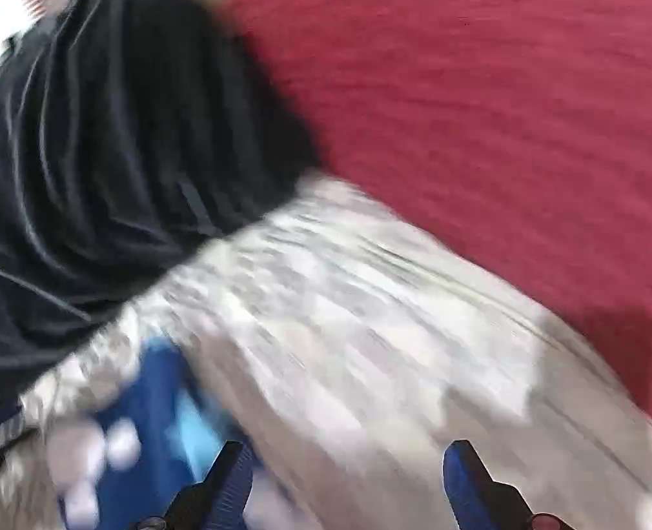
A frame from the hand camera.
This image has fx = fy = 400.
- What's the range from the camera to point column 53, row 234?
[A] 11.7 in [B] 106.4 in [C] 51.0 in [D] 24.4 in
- [A] 11.7 in
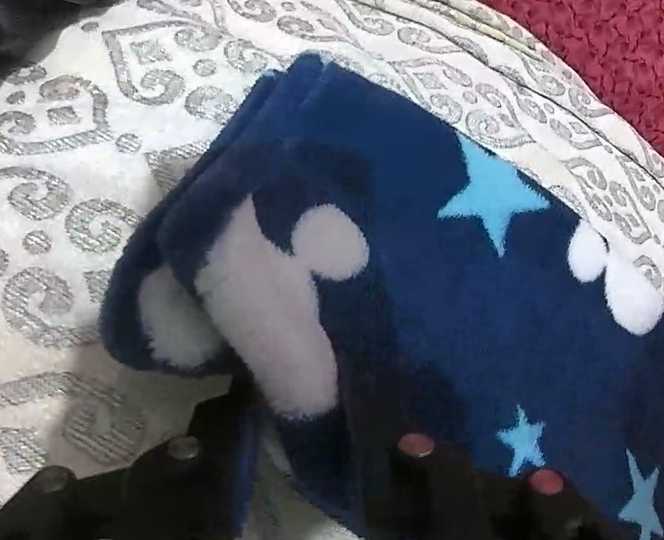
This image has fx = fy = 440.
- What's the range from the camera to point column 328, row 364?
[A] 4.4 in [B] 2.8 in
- [A] 4.4 in
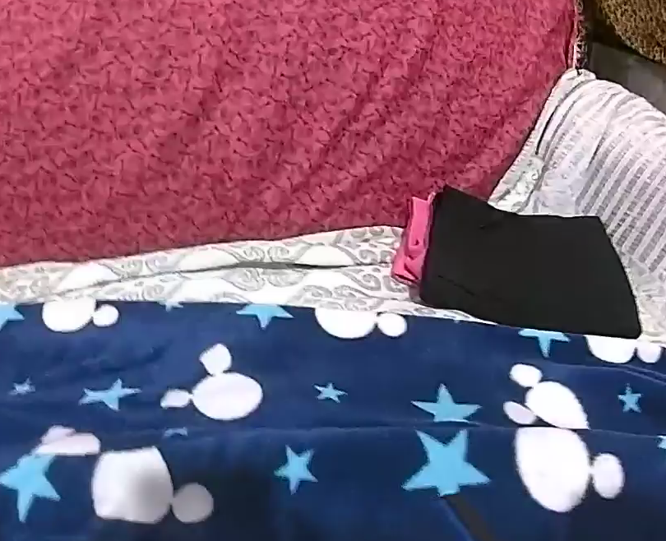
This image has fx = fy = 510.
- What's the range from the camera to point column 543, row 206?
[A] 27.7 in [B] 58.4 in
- [A] 27.7 in
